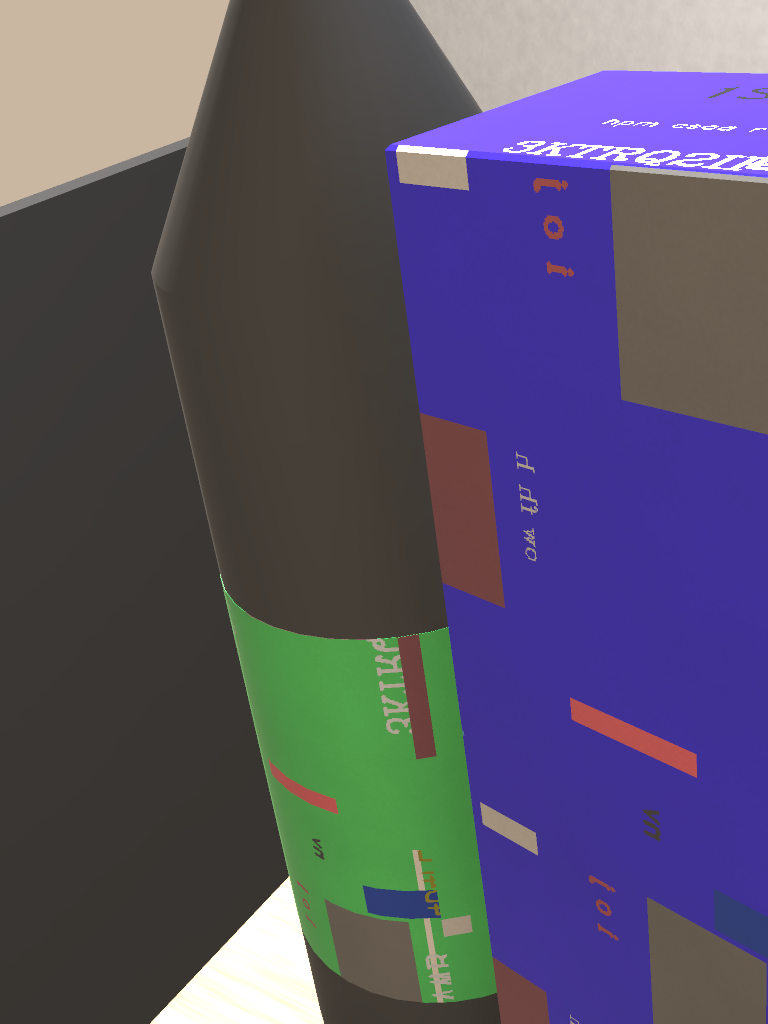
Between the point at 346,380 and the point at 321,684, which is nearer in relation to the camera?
the point at 346,380

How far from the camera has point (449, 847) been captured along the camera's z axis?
0.304m

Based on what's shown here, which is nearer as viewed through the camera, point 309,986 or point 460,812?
point 460,812

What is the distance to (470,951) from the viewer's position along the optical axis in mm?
321

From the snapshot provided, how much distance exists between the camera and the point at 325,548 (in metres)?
0.267

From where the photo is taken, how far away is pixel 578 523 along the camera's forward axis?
0.663ft

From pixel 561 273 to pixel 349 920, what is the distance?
0.203 metres

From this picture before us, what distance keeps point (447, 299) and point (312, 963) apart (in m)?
0.229

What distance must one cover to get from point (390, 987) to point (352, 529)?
0.139m

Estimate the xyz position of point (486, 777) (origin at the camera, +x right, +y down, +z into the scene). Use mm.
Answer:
(21, 53, 253)

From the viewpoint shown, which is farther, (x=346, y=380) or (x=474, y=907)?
(x=474, y=907)

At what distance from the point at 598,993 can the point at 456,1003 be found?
0.083 meters

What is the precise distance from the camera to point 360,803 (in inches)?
11.83

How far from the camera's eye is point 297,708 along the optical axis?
295 mm

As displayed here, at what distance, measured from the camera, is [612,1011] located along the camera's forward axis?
0.255 meters

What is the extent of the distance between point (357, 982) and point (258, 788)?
61.7 cm

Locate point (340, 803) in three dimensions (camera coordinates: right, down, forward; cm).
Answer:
(-1.0, 7.0, 30.4)

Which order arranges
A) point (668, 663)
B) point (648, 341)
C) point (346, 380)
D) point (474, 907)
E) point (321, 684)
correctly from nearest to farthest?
point (648, 341), point (668, 663), point (346, 380), point (321, 684), point (474, 907)

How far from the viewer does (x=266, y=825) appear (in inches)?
37.76

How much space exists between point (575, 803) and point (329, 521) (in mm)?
76

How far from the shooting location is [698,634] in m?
0.193

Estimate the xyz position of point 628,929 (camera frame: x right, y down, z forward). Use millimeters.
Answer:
(47, 79, 239)

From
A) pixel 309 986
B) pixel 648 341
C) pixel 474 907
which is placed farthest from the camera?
pixel 309 986
